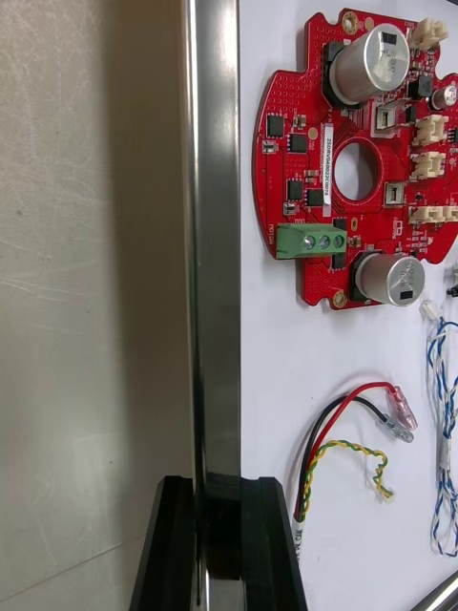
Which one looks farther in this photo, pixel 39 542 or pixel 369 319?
pixel 369 319

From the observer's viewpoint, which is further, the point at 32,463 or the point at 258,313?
the point at 258,313

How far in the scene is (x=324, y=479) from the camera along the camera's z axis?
169mm

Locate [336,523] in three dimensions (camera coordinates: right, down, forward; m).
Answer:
(0.055, 0.105, 0.179)

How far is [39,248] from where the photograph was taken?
98 mm

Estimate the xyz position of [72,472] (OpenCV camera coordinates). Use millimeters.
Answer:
(-44, 50, 112)

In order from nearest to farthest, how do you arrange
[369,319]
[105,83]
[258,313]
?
[105,83] → [258,313] → [369,319]

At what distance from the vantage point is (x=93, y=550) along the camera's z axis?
0.394ft

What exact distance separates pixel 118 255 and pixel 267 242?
5.1cm

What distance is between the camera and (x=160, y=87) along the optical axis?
0.345 ft

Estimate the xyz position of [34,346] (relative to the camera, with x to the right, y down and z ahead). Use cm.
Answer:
(-5.0, 1.1, 10.1)

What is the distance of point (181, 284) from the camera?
11.9cm

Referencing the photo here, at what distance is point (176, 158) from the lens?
11.1 cm

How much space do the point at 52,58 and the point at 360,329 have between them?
14.3cm

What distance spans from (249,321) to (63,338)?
0.201 feet

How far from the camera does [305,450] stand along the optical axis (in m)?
0.159

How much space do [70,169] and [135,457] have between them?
0.292 feet

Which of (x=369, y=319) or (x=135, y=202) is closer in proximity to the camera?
(x=135, y=202)

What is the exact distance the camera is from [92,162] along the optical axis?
10.0 cm

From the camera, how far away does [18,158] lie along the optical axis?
0.092 metres

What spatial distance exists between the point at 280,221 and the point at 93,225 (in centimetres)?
6.2

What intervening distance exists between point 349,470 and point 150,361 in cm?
11.8

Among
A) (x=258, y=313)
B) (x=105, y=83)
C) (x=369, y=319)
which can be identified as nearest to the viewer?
(x=105, y=83)
